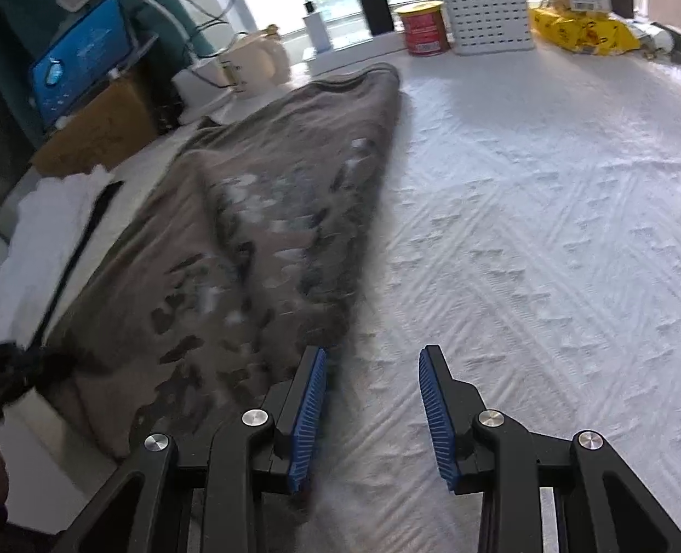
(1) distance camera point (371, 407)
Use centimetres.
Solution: 13.5 cm.
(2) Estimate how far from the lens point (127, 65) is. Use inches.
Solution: 14.8 in.
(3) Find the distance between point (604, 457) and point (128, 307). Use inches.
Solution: 9.6 in.
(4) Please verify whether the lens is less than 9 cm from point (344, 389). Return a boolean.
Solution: False
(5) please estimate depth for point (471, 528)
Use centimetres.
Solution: 9.1 cm.
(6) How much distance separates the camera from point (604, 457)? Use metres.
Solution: 0.052 m.
